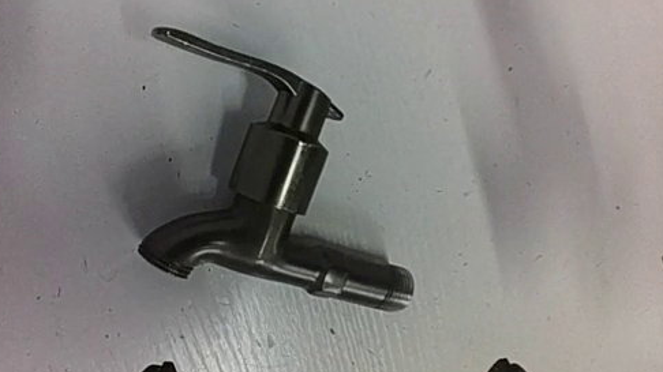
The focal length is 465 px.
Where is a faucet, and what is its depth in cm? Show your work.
Position in the image: (276, 182)
Endpoints: (263, 279), (296, 75)
Size in the image = sqrt((296 - 263)^2 + (279 - 75)^2) = 207 px
Physical size ≈ 7.3 cm
Depth = focal length * physical size / size in the image = 465 * 7.3 / 207 = 16.4 cm
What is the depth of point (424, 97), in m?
0.22
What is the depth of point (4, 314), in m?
0.12
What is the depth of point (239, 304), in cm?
16.7
